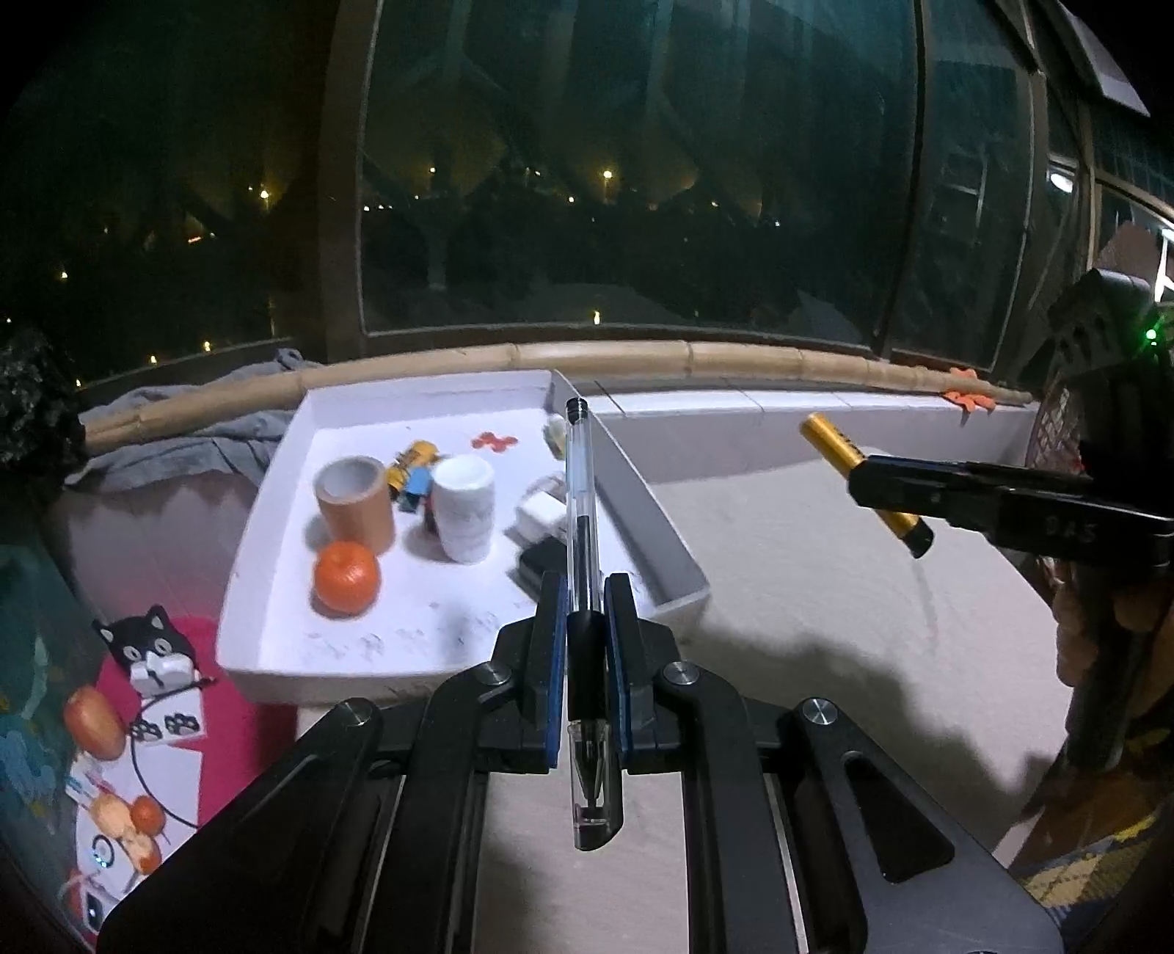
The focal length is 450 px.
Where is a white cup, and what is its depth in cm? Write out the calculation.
Pixel: (464, 506)
Opposite edges: (429, 509), (494, 509)
Size in the image = 494 − 429 = 65 px
Physical size ≈ 3.8 cm
Distance from the camera = focal length × physical size ÷ size in the image = 450 × 3.8 ÷ 65 = 26.3 cm
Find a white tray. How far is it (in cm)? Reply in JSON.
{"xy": [256, 528], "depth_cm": 22.7}
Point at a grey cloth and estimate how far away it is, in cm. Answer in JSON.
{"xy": [227, 455], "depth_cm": 34.6}
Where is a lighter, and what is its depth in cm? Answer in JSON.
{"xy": [843, 453], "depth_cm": 16.6}
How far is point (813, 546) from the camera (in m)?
0.316
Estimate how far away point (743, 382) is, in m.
0.574
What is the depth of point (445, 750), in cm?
6.1
